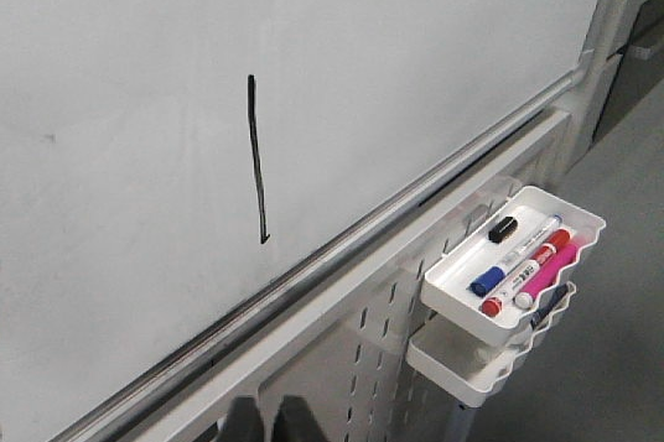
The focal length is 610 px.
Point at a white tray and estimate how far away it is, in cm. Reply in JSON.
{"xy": [447, 295], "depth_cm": 51.9}
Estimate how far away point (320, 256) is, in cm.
36.1
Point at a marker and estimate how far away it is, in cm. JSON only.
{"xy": [486, 282], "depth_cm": 54.1}
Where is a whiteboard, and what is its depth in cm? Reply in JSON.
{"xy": [62, 138], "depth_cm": 19.8}
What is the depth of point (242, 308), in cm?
32.7
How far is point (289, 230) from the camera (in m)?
0.324
